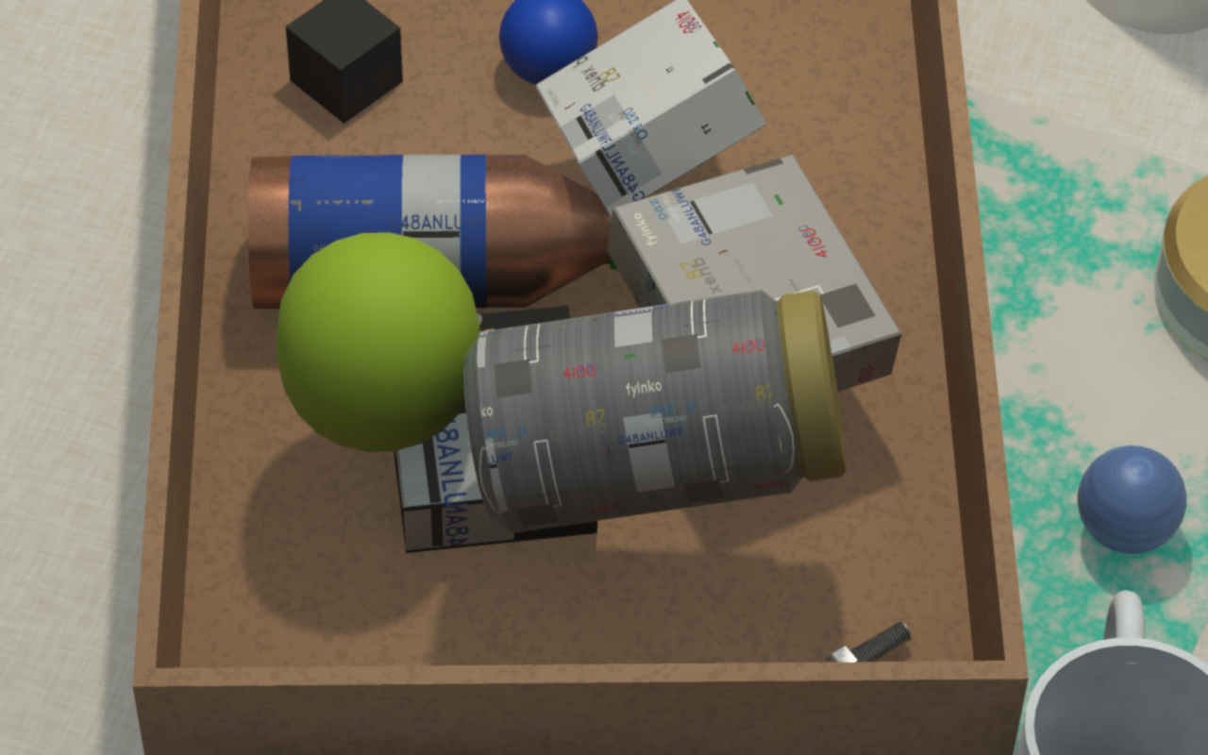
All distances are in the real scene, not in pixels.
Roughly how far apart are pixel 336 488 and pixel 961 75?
28.5cm

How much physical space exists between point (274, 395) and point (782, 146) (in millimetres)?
234

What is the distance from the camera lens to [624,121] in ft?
4.396

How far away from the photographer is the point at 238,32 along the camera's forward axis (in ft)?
4.812

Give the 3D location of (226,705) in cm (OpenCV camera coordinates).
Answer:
(-12.7, 11.0, 120.4)

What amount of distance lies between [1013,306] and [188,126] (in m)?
0.326

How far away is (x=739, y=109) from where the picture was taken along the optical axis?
1.338 meters

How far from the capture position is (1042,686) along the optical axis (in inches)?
46.98

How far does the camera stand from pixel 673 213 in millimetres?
1329

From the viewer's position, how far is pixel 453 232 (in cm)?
133.8

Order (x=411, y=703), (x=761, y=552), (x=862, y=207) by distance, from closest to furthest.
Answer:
(x=411, y=703) < (x=761, y=552) < (x=862, y=207)

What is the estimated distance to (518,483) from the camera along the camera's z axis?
122.4 centimetres

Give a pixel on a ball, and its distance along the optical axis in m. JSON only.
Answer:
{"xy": [545, 36], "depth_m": 1.421}

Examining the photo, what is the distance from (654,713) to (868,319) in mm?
184

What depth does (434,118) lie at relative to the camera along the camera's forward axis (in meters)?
1.440

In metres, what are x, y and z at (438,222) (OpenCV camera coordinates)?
(-0.062, -0.058, 1.338)

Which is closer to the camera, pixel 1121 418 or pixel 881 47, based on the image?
pixel 1121 418

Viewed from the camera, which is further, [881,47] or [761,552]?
[881,47]
